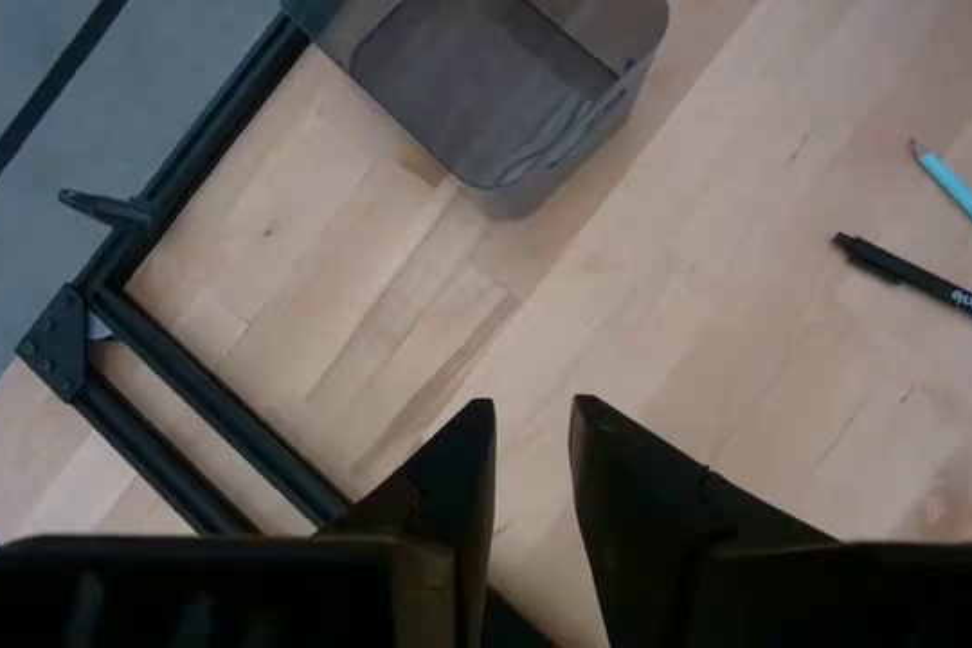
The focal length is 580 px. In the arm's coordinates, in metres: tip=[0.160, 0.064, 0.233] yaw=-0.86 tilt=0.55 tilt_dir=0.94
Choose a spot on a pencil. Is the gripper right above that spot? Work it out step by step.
Pencil: pixel (951, 182)
Going straight down, the gripper lands at: (546, 438)
Offset right in the picture ≈ 0.229 m
Offset up in the picture ≈ 0.138 m
Picture right, in the arm's axes = (cos(yaw), sin(yaw)) = (cos(-0.86), sin(-0.86)) = (0.652, -0.758)
Picture up, in the arm's axes = (-sin(yaw), cos(yaw)) = (0.758, 0.652)
Move = offset right × picture right + offset up × picture up = 0.229 × (0.652, -0.758) + 0.138 × (0.758, 0.652) = (0.254, -0.084) m
Goal = tip + move = (0.160, 0.064) + (0.254, -0.084) = (0.414, -0.020) m
Length of the move = √(0.254² + (-0.084)²) = 0.268 m
Lined up (within 0.02 m)? 0.268 ≥ 0.02, so no
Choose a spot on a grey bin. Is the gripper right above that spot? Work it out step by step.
Grey bin: pixel (506, 78)
Going straight down, the gripper lands at: (546, 438)
Offset right in the picture ≈ -0.020 m
Offset up in the picture ≈ 0.232 m
Picture right, in the arm's axes = (cos(yaw), sin(yaw)) = (cos(-0.86), sin(-0.86)) = (0.652, -0.758)
Picture up, in the arm's axes = (-sin(yaw), cos(yaw)) = (0.758, 0.652)
Move = offset right × picture right + offset up × picture up = -0.020 × (0.652, -0.758) + 0.232 × (0.758, 0.652) = (0.163, 0.166) m
Goal = tip + move = (0.160, 0.064) + (0.163, 0.166) = (0.323, 0.230) m
Length of the move = √(0.163² + 0.166²) = 0.233 m
Lined up (within 0.02 m)? 0.233 ≥ 0.02, so no
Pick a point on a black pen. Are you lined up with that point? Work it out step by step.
Black pen: pixel (870, 258)
Going straight down, the gripper lands at: (546, 438)
Offset right in the picture ≈ 0.182 m
Offset up in the picture ≈ 0.097 m
Picture right, in the arm's axes = (cos(yaw), sin(yaw)) = (cos(-0.86), sin(-0.86)) = (0.652, -0.758)
Picture up, in the arm's axes = (-sin(yaw), cos(yaw)) = (0.758, 0.652)
Move = offset right × picture right + offset up × picture up = 0.182 × (0.652, -0.758) + 0.097 × (0.758, 0.652) = (0.192, -0.075) m
Goal = tip + move = (0.160, 0.064) + (0.192, -0.075) = (0.352, -0.011) m
Length of the move = √(0.192² + (-0.075)²) = 0.206 m
Lined up (within 0.02 m)? 0.206 ≥ 0.02, so no
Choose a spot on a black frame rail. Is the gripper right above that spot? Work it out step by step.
Black frame rail: pixel (54, 348)
Going straight down, the gripper lands at: (546, 438)
Offset right in the picture ≈ -0.326 m
Offset up in the picture ≈ 0.059 m
Picture right, in the arm's axes = (cos(yaw), sin(yaw)) = (cos(-0.86), sin(-0.86)) = (0.652, -0.758)
Picture up, in the arm's axes = (-sin(yaw), cos(yaw)) = (0.758, 0.652)
Move = offset right × picture right + offset up × picture up = -0.326 × (0.652, -0.758) + 0.059 × (0.758, 0.652) = (-0.168, 0.286) m
Goal = tip + move = (0.160, 0.064) + (-0.168, 0.286) = (-0.008, 0.350) m
Length of the move = √((-0.168)² + 0.286²) = 0.332 m
Lined up (within 0.02 m)? 0.332 ≥ 0.02, so no
